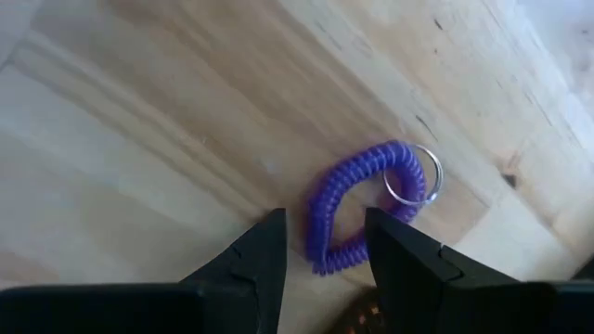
How far ahead of your fingertips is the purple coil near (391, 156), counting only the way the gripper faces?
1.0 cm
In which direction and by how much should the end effector translate sideways to align with the purple coil near (391, 156)?
a. 2.2 cm to the left
b. 2.2 cm to the right
b
In the gripper frame, how far must I translate up or down so I'm aligned with the purple coil near (391, 156)?
a. 2.0 cm up
b. 2.0 cm down
a
